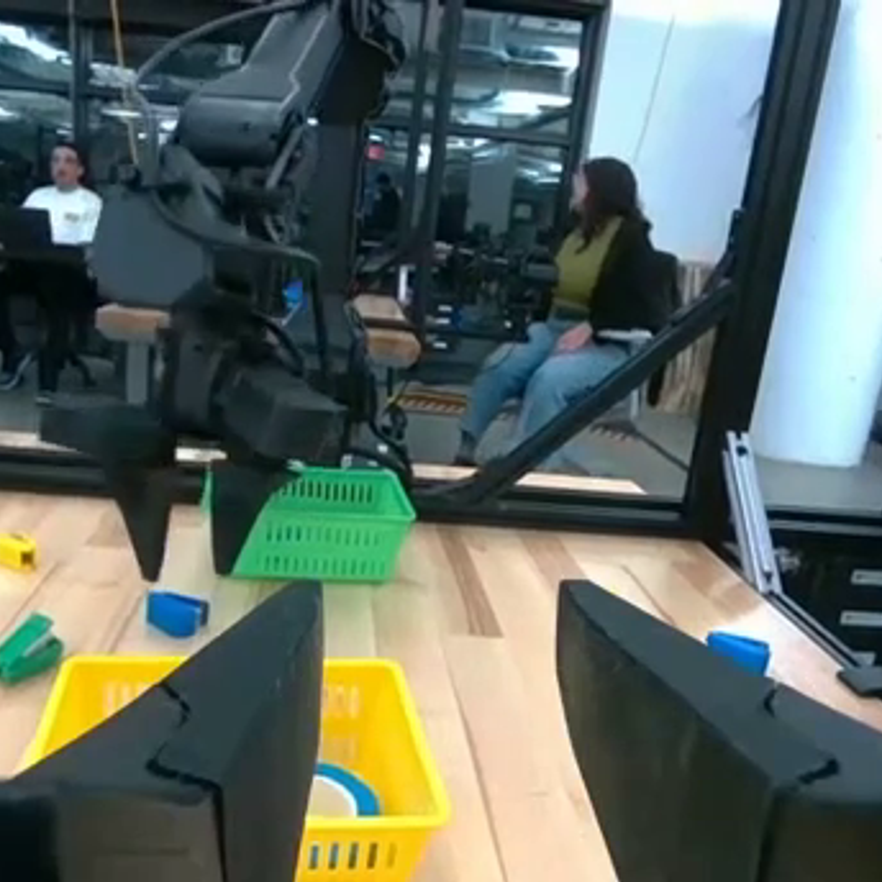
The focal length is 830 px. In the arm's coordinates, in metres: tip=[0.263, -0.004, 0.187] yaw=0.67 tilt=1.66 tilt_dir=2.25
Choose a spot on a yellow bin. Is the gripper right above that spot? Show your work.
Yellow bin: at (373, 721)
Spot straight below the gripper: below the picture
Gap right in the picture ≈ 0.005 m
Gap up in the picture ≈ 0.249 m
Picture right, in the arm's axes = (cos(yaw), sin(yaw)) = (cos(0.67), sin(0.67)) = (0.784, 0.621)
Picture up, in the arm's axes = (-sin(yaw), cos(yaw)) = (-0.621, 0.784)
Move = gap right * picture right + gap up * picture up = 0.005 * (0.784, 0.621) + 0.249 * (-0.621, 0.784) = (-0.151, 0.198) m
Target = tip + move = (0.263, -0.004) + (-0.151, 0.198) = (0.112, 0.194) m
Length of the move = sqrt((-0.151)^2 + 0.198^2) = 0.249 m
Lined up (within 0.02 m)? 0.249 >= 0.02, so no
